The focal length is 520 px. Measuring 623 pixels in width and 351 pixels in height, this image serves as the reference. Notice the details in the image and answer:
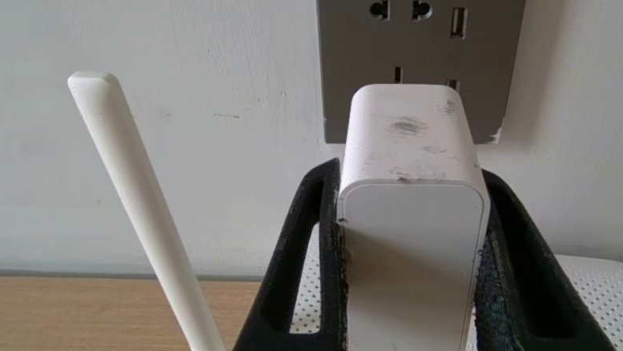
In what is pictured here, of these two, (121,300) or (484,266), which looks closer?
(484,266)

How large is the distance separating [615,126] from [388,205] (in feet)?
0.621

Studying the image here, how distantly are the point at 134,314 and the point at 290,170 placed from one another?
12.5cm

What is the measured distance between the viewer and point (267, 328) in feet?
0.258

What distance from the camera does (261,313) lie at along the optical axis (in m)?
0.082

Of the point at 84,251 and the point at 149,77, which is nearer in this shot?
the point at 149,77

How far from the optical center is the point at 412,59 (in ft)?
0.716

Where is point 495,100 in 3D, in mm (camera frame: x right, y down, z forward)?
(83, -34, 225)

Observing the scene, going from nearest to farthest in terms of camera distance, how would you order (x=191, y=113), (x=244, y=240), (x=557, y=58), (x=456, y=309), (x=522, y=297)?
(x=522, y=297)
(x=456, y=309)
(x=557, y=58)
(x=191, y=113)
(x=244, y=240)

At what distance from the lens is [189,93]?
0.252 m

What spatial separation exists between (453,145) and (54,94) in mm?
221

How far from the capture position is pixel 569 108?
0.757 ft

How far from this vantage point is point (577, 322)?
76 mm

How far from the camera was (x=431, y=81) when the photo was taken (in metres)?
0.223

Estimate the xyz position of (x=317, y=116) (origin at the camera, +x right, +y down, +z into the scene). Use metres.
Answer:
(0.004, -0.028, 0.249)

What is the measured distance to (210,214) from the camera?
0.964 ft

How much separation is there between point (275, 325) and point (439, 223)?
0.039m

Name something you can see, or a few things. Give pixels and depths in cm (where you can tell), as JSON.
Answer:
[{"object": "white adapter", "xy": [410, 227], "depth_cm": 10.1}, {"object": "router", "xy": [611, 322]}, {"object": "dark grey wall socket", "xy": [423, 5], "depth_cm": 20.5}]
